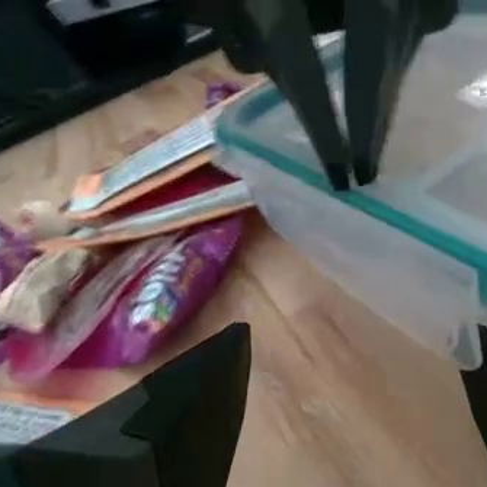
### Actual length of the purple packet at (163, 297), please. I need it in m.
roughly 0.089m

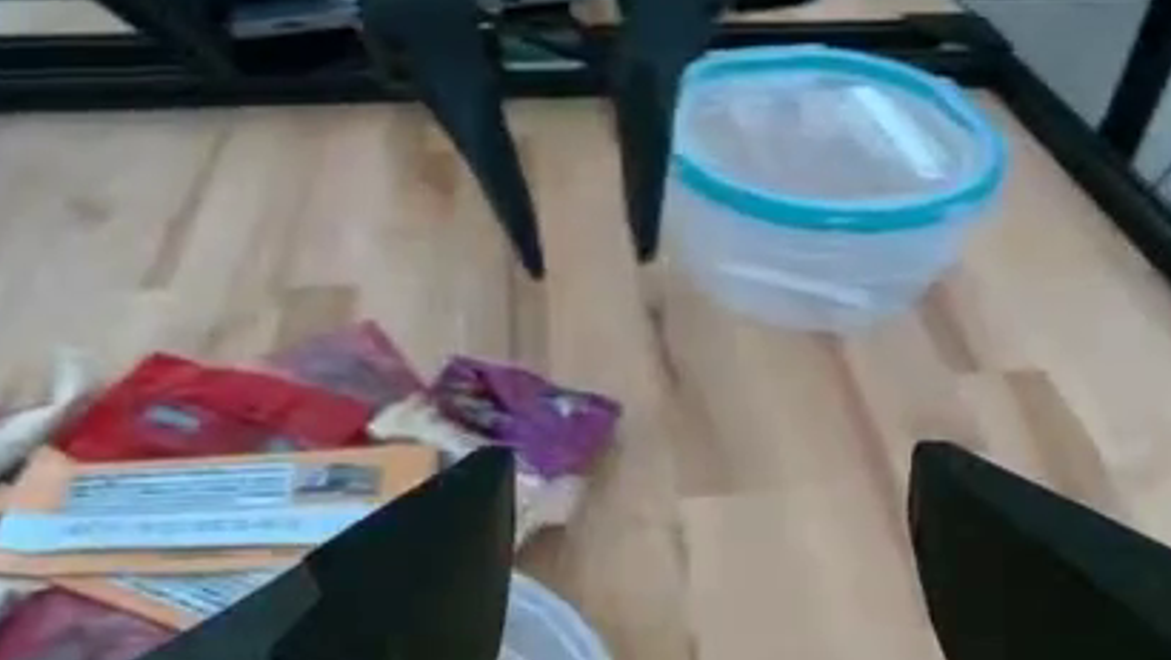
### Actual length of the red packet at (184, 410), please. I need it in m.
roughly 0.112m

